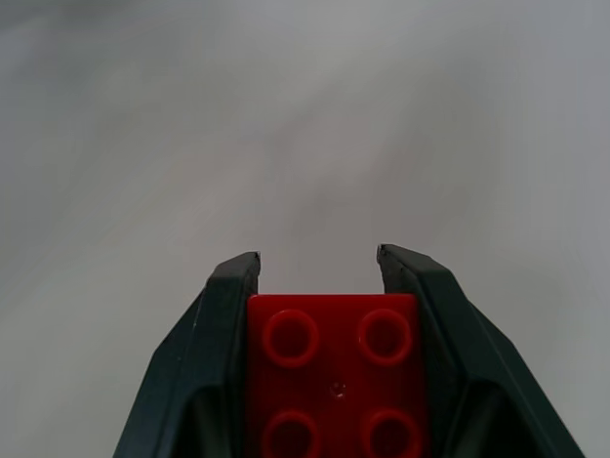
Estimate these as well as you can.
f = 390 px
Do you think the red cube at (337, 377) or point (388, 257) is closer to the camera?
the red cube at (337, 377)
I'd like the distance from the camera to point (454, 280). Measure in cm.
approximately 7 cm
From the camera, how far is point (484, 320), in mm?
approximately 70 mm
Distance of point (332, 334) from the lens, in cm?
approximately 7 cm
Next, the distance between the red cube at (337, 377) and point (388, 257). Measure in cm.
approximately 4 cm
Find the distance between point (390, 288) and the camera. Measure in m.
approximately 0.09 m
